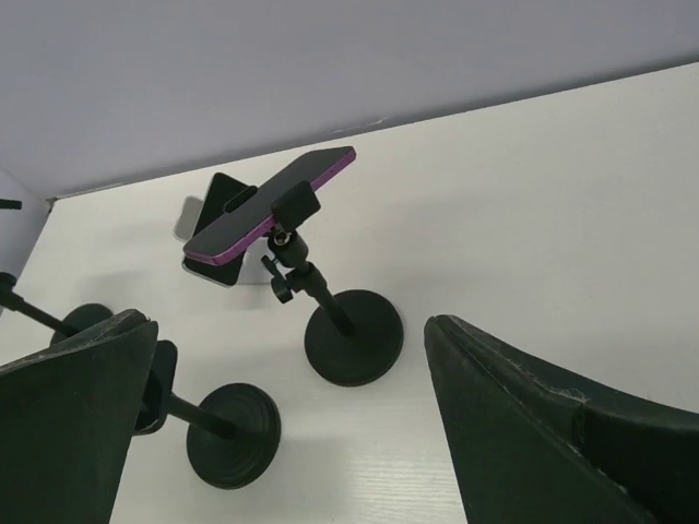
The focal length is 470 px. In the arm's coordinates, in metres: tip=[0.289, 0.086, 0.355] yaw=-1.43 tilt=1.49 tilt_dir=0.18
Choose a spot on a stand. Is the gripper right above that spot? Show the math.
Stand: pixel (234, 431)
Where the gripper would land: (452, 489)
Gap right in the image ~ -0.218 m
Gap up in the image ~ 0.068 m
Image right, in the arm's axes = (cos(yaw), sin(yaw)) = (cos(-1.43), sin(-1.43)) = (0.140, -0.990)
Image up, in the arm's axes = (-sin(yaw), cos(yaw)) = (0.990, 0.140)
Move = gap right * image right + gap up * image up = -0.218 * (0.140, -0.990) + 0.068 * (0.990, 0.140) = (0.037, 0.225) m
Target = tip + move = (0.289, 0.086) + (0.037, 0.225) = (0.326, 0.311) m
Length of the move = sqrt(0.037**2 + 0.225**2) = 0.228 m
Lined up (within 0.02 m)? 0.228 >= 0.02, so no
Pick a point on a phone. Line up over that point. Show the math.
Phone: pixel (217, 245)
Where the gripper would land: (452, 489)
Gap right in the image ~ -0.102 m
Gap up in the image ~ 0.127 m
Image right, in the arm's axes = (cos(yaw), sin(yaw)) = (cos(-1.43), sin(-1.43)) = (0.140, -0.990)
Image up, in the arm's axes = (-sin(yaw), cos(yaw)) = (0.990, 0.140)
Move = gap right * image right + gap up * image up = -0.102 * (0.140, -0.990) + 0.127 * (0.990, 0.140) = (0.111, 0.119) m
Target = tip + move = (0.289, 0.086) + (0.111, 0.119) = (0.400, 0.205) m
Length of the move = sqrt(0.111**2 + 0.119**2) = 0.163 m
Lined up before moving (within 0.02 m)? 0.163 >= 0.02, so no
